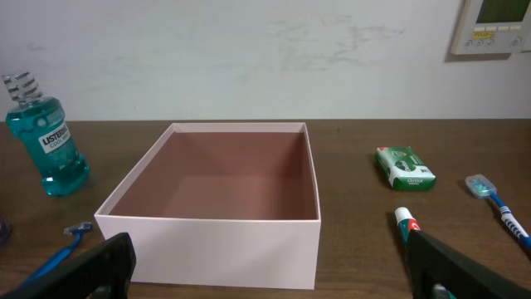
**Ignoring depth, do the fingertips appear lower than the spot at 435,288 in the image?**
no

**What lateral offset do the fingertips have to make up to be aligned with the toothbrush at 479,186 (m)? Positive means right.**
0.299

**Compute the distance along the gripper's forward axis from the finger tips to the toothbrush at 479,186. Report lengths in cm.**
24.5

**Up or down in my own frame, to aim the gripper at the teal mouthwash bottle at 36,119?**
down

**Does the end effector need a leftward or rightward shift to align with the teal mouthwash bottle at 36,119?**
left

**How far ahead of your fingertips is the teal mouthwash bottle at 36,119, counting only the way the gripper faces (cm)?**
26.5

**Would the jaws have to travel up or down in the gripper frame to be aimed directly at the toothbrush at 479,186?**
down

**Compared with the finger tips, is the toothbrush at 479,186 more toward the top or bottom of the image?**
top

